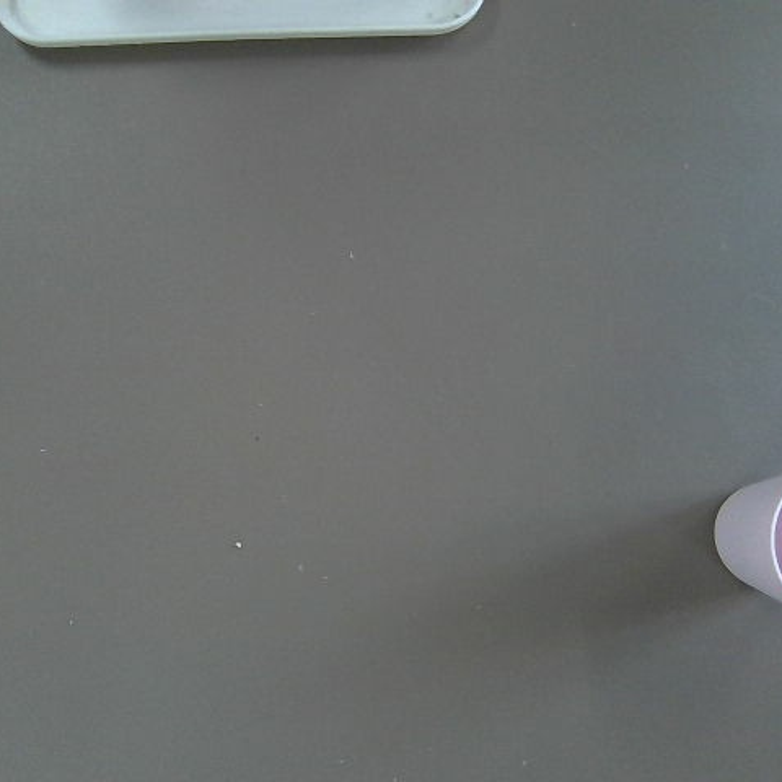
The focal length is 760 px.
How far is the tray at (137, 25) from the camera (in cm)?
47.9
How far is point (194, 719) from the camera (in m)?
0.421
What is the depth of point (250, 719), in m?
0.420
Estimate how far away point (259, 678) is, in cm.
42.4
